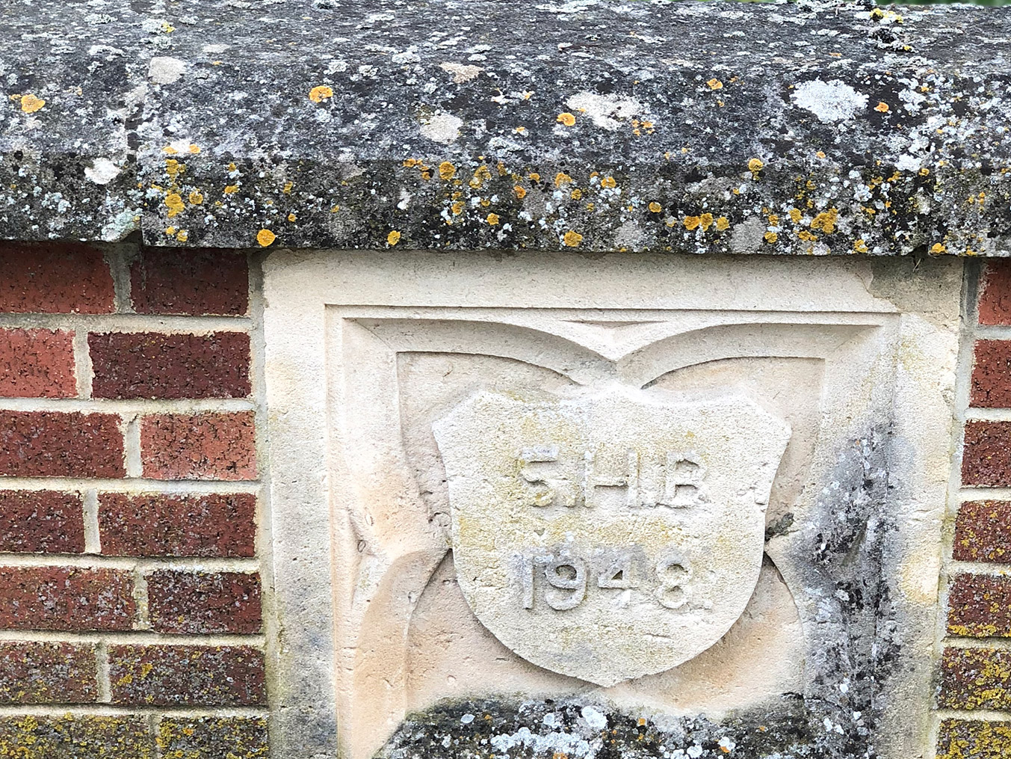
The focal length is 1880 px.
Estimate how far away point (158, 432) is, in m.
1.67
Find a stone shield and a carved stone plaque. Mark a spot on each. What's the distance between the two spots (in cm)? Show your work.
Stone shield: at (609, 521), depth ≈ 171.2 cm
Carved stone plaque: at (604, 547), depth ≈ 172.3 cm
Offset in the image plane ≈ 2.5 cm
Depth offset = 172.3 − 171.2 = 1.1 cm
Straight-line distance = √(offset in the image plane² + depth offset²) = √(2.5² + 1.1²) = 2.7 cm
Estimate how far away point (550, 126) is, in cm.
154.6
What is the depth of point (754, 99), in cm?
156.8
